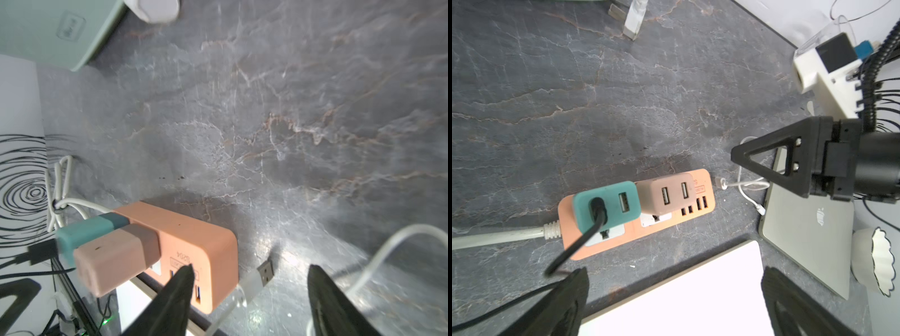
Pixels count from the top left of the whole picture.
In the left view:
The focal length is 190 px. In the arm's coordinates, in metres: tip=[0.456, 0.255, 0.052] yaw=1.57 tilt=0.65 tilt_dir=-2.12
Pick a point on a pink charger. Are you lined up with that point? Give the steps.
Pink charger: pixel (109, 261)
Spot straight below the gripper: (284, 240)
Offset right in the picture ≈ -0.100 m
Offset up in the picture ≈ -0.016 m
Picture right, in the arm's axes = (cos(yaw), sin(yaw)) = (cos(1.57), sin(1.57)) = (0.001, 1.000)
Picture up, in the arm's axes = (-sin(yaw), cos(yaw)) = (-1.000, 0.001)
Move = offset right × picture right + offset up × picture up = -0.100 × (0.001, 1.000) + (-0.016) × (-1.000, 0.001) = (0.016, -0.100) m
New position = tip + move = (0.456, 0.255) + (0.016, -0.100) = (0.472, 0.155) m
Length of the move = √(0.016² + (-0.100)²) = 0.101 m
Lined up (within 0.02 m)? 0.101 ≥ 0.02, so no
